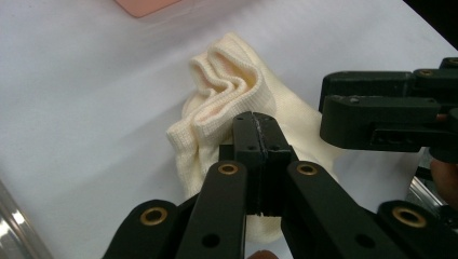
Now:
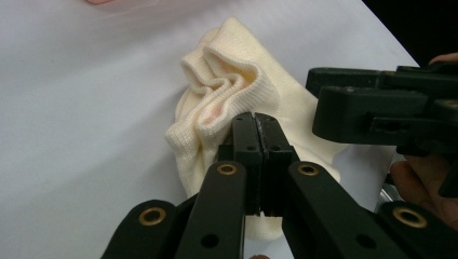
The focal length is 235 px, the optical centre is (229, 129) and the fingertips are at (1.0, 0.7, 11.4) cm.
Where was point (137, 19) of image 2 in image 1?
[170, 28]
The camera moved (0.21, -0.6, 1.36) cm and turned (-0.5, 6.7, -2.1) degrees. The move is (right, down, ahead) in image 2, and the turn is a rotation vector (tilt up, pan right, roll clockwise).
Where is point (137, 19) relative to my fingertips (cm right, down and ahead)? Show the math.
In image 1: (170, 28)
Lens distortion: small
With the camera's turn undone = (170, 28) rotated by (0.5, -6.7, 2.1) degrees = (143, 19)
Disparity in x = 143 - 137 = 6 px, too small to triangulate
Depth ≈ 13.0 cm
Right of the camera = (x - centre x) × depth / focal length = (137 - 229) × 13.0 / 235 = -5.1 cm
Down from the camera = (y - centre y) × depth / focal length = (19 - 129) × 13.0 / 235 = -6.1 cm
From the fingertips = (right, down, depth) - fingertips = (-5.1, -6.1, 13.0) - (1.0, 0.7, 11.4) = (-6.1, -6.8, 1.6) cm
Between the fingers? no
